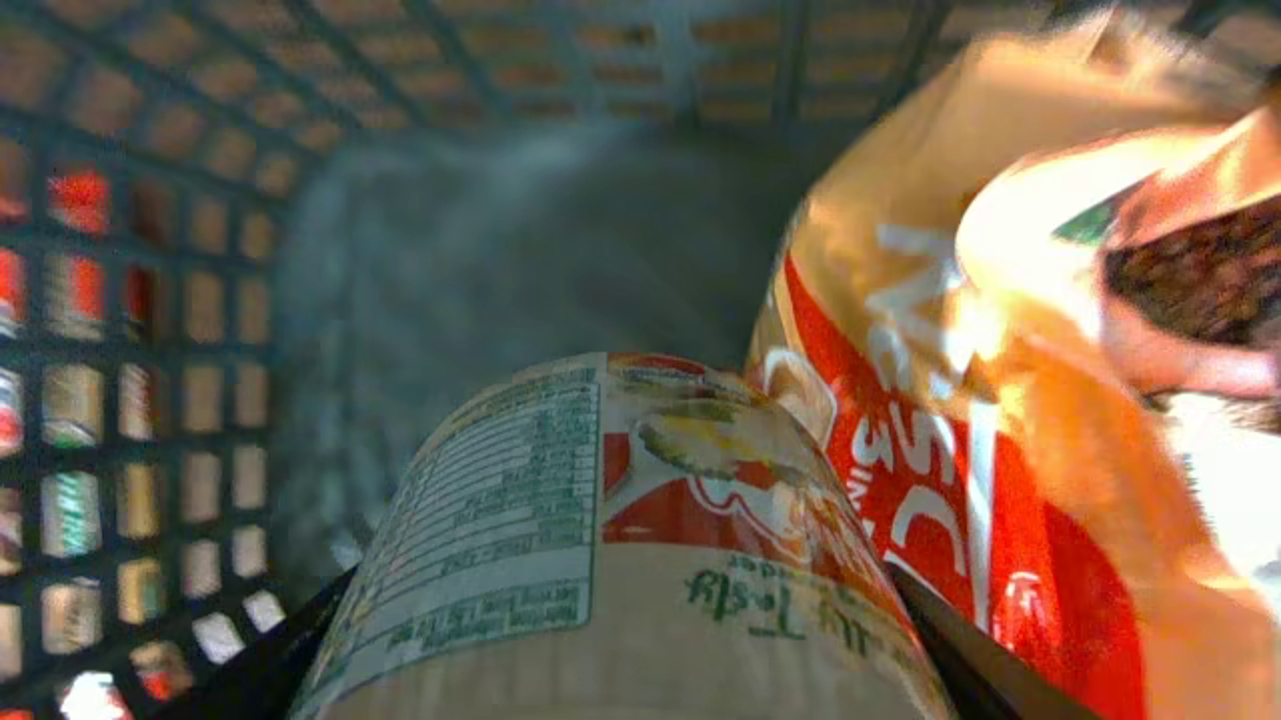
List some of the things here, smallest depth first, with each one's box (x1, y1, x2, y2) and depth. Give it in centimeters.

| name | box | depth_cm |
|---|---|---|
| orange red Nescafe bag | [747, 18, 1281, 718] | 14.5 |
| gray plastic basket | [0, 0, 1077, 718] | 27.2 |

